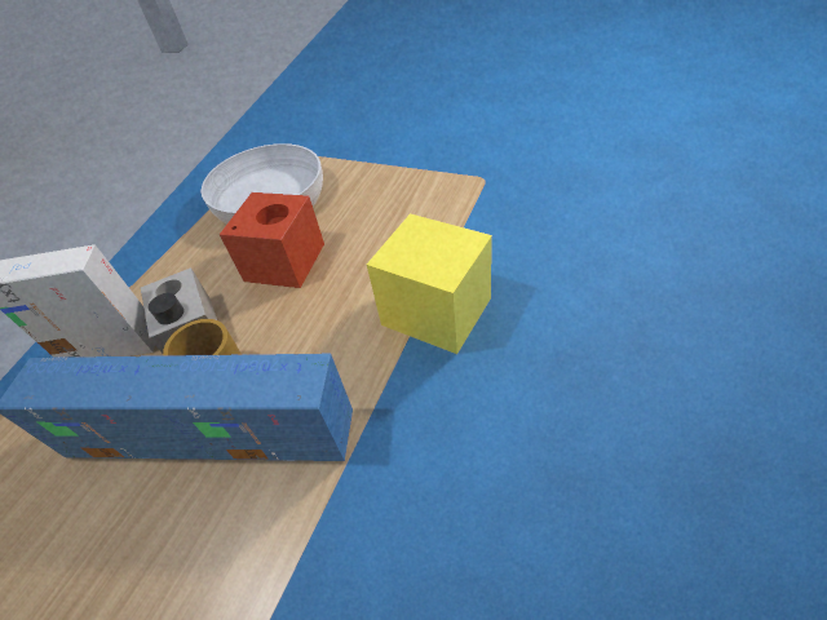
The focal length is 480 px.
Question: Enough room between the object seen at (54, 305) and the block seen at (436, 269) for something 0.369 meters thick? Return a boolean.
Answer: False

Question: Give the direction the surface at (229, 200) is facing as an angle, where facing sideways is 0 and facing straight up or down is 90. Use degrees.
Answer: 89

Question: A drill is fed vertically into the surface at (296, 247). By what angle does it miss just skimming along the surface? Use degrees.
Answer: 0

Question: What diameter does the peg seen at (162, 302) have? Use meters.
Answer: 0.023

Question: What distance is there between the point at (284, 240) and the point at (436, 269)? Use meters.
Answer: 0.152

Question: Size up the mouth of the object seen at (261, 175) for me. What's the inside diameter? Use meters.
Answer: 0.132

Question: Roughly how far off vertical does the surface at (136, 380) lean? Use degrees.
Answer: 90

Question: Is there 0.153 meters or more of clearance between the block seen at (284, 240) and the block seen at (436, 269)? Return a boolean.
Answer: False

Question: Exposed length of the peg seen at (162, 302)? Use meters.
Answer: 0.014

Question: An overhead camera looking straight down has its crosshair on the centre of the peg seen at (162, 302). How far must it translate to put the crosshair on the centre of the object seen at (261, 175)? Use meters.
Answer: 0.215

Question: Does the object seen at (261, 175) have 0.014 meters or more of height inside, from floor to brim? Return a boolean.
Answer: True

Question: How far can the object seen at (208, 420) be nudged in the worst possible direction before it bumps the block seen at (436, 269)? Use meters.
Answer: 0.082

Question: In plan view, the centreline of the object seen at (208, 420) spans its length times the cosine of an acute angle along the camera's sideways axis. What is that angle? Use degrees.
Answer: 3

